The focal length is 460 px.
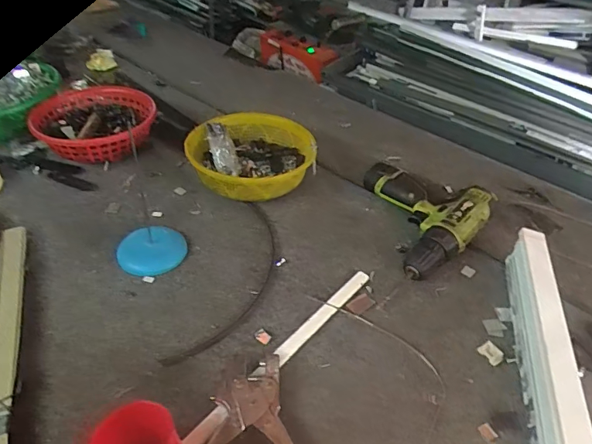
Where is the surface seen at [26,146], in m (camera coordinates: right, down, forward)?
(-0.415, -0.116, 0.716)

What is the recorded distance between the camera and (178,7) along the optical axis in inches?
77.07

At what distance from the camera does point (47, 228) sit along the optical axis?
0.61 m

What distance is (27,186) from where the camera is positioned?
0.66 meters

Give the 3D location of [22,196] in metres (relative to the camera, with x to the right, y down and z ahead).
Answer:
(-0.381, -0.036, 0.645)

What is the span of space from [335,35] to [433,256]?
1737mm

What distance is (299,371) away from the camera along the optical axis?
0.49 m

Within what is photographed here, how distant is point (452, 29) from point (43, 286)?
6.584 feet

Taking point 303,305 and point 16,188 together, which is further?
point 16,188

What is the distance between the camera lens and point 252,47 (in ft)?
7.70

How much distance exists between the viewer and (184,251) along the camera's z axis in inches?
23.61

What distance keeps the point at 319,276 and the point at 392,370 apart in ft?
0.48

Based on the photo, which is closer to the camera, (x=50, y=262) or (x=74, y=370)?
(x=74, y=370)

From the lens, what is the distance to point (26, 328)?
1.620ft

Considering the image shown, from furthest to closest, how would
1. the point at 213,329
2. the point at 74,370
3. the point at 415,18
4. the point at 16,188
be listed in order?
the point at 415,18, the point at 16,188, the point at 213,329, the point at 74,370

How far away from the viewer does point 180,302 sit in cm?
53.8

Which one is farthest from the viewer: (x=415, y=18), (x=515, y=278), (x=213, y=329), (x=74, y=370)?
(x=415, y=18)

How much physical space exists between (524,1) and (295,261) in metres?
1.83

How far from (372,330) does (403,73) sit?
1.38 m

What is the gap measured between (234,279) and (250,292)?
2.9 cm

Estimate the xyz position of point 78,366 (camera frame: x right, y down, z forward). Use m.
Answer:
(-0.218, 0.144, 0.464)

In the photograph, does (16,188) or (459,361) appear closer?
(459,361)

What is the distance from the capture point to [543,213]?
2.412 feet
